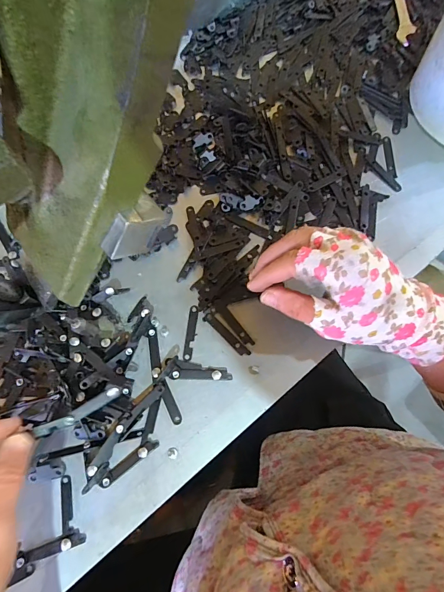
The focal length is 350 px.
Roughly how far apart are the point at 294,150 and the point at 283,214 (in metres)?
0.078

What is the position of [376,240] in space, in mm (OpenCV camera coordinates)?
(158, -56, 355)

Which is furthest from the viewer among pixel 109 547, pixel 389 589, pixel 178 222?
pixel 178 222

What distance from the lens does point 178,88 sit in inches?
16.18

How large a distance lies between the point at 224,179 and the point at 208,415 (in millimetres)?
236

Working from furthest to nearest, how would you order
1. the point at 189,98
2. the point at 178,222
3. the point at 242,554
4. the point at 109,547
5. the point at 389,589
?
the point at 189,98
the point at 178,222
the point at 109,547
the point at 242,554
the point at 389,589

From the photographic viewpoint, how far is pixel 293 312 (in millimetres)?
263

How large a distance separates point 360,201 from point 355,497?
0.891 feet

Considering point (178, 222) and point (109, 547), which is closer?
point (109, 547)

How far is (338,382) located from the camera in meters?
0.488

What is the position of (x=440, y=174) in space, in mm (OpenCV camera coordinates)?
(236, -131, 378)

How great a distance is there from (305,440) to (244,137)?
0.347m

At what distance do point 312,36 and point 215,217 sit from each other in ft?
0.899

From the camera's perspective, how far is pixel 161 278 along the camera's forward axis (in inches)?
13.55

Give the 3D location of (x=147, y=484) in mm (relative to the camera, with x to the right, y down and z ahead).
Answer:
(-63, 159, 295)

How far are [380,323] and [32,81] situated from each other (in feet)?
0.764

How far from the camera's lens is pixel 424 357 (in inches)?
10.36

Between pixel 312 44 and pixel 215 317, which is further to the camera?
pixel 312 44

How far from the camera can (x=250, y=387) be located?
313 millimetres

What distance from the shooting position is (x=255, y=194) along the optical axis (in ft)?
1.184

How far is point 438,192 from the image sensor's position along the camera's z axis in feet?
1.218

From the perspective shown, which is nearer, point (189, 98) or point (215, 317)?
point (215, 317)

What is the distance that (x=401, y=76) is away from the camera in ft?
1.336
